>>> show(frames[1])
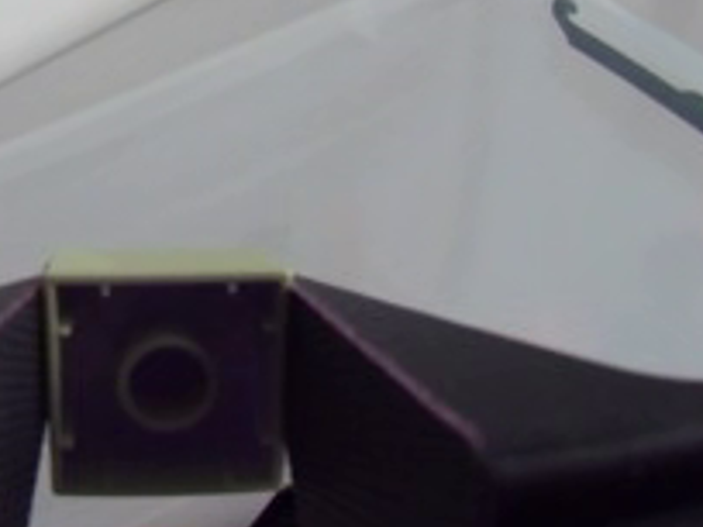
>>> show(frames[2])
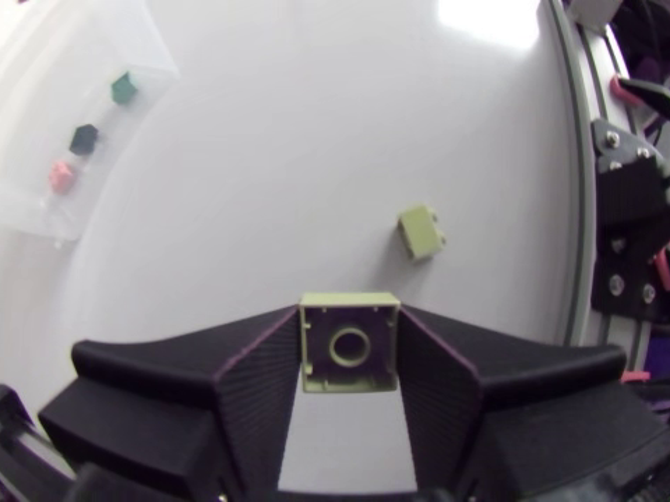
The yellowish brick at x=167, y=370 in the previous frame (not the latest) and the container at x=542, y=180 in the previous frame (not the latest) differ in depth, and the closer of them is the yellowish brick.
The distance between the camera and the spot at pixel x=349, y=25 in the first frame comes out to 24 cm.
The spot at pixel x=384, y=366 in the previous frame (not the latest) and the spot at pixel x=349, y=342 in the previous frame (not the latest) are 1 cm apart.
